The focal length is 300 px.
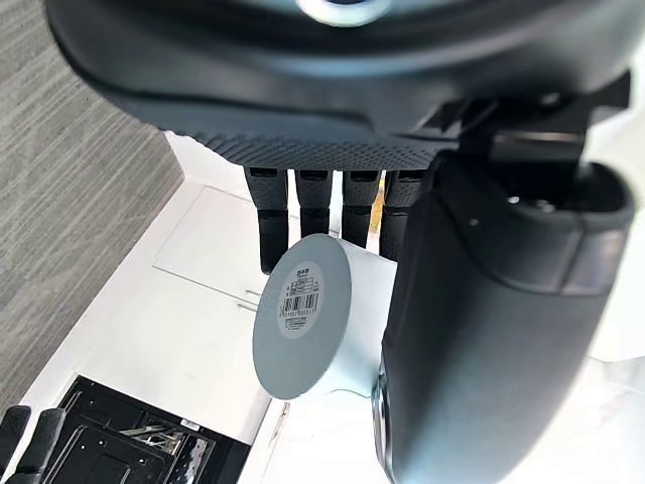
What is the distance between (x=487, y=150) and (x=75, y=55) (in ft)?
0.211

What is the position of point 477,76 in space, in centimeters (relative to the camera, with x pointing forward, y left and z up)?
(4.3, -2.0, 2.6)

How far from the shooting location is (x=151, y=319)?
1.041 meters

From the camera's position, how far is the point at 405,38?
1.54 inches

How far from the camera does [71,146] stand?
2.676 feet

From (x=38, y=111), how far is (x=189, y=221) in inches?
21.46

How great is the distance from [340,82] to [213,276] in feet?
3.844

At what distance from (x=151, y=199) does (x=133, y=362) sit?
61.4 cm

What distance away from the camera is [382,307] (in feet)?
0.312

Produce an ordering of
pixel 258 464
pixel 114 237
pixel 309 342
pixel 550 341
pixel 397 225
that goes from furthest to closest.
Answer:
pixel 114 237 > pixel 258 464 > pixel 397 225 > pixel 309 342 > pixel 550 341

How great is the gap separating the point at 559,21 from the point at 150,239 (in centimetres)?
133.7

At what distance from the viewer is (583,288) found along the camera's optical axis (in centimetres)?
4.2

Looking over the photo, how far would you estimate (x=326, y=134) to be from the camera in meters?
0.058

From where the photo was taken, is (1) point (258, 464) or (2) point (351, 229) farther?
(1) point (258, 464)

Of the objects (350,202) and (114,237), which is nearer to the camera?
(350,202)

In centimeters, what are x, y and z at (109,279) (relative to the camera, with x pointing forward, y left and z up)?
(108.4, 82.8, -8.1)

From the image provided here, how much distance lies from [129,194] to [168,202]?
15.5 centimetres

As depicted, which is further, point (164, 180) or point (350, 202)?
point (164, 180)

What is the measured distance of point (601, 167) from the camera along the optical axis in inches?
1.93

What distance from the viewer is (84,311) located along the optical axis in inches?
41.87

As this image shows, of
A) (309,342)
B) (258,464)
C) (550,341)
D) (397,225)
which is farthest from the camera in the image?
(258,464)

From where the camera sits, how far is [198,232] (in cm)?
117.6

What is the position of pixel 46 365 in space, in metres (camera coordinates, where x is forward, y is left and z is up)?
(0.966, 0.954, -0.354)
